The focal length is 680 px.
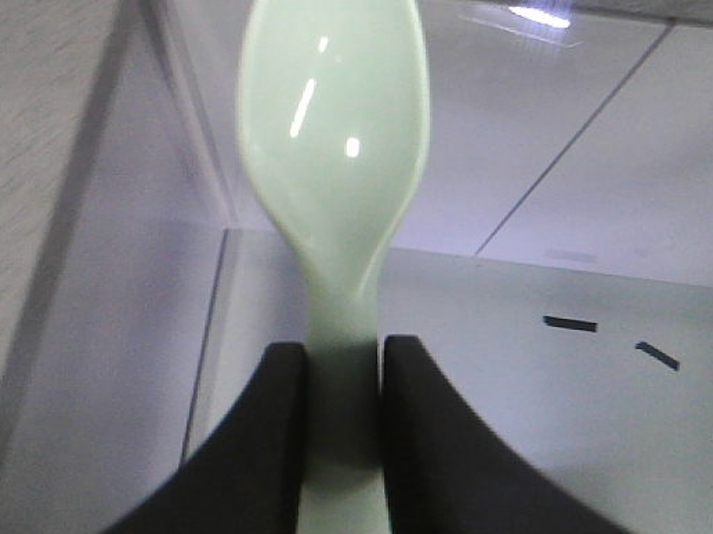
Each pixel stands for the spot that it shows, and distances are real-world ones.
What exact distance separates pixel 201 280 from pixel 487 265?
559 mm

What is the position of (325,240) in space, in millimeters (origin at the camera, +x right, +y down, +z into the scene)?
(-6, -5, 126)

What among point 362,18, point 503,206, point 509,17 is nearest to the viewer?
point 362,18

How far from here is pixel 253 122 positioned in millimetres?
127

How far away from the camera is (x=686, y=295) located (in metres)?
1.339

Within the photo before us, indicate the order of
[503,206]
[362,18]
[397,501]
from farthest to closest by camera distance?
[503,206]
[362,18]
[397,501]

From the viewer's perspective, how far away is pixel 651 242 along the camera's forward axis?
1.100 meters

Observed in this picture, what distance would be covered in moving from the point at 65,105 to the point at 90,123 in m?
0.028

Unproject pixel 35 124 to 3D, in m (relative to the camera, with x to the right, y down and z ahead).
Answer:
(-0.208, -0.092, 0.433)

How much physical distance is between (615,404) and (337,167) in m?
1.272

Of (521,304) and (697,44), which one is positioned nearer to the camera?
(697,44)

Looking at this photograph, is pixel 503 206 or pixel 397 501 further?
pixel 503 206

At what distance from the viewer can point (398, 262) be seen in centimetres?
137.6

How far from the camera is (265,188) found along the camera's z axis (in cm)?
12.6

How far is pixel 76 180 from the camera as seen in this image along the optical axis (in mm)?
456

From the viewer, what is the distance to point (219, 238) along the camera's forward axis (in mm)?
1227

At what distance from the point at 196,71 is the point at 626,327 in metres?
0.964

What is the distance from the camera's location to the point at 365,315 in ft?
0.398

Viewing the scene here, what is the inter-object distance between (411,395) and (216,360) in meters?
1.238

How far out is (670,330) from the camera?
1308mm

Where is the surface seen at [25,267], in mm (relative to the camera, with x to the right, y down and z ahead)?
(-195, 0, 401)

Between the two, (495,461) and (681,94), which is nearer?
(495,461)

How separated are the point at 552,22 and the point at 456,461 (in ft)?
1.765
